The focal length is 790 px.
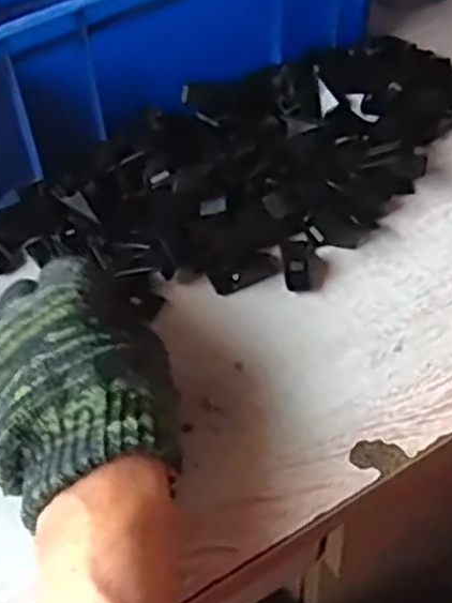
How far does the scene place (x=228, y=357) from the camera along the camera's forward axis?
17.28 inches

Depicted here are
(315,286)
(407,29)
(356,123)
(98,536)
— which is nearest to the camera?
(98,536)

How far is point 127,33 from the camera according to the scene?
0.486m

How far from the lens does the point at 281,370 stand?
1.422 ft

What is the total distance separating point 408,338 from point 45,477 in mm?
215

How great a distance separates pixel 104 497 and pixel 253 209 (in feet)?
0.731

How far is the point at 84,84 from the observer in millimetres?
491

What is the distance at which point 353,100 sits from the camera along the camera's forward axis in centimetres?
52.6

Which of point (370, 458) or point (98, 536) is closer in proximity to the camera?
point (98, 536)

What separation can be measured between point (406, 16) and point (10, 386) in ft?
1.532

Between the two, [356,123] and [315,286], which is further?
[356,123]

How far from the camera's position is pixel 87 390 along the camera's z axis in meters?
0.349

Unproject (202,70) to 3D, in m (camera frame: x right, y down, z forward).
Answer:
(-0.016, -0.163, 0.546)

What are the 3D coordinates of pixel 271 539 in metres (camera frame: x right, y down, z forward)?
(0.021, 0.111, 0.373)

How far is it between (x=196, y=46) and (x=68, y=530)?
34.0 cm

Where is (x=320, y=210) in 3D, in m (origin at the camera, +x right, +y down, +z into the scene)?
(0.058, -0.056, 0.486)

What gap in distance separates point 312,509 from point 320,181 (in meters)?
0.211

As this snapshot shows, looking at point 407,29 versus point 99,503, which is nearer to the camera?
point 99,503

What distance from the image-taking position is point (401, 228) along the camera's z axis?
0.494 metres

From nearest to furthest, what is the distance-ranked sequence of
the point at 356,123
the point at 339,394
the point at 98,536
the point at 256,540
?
the point at 98,536 → the point at 256,540 → the point at 339,394 → the point at 356,123

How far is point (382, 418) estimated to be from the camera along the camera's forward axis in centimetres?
41.3

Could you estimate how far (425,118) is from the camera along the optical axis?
53.3 centimetres

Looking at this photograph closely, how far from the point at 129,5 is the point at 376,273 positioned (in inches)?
8.69
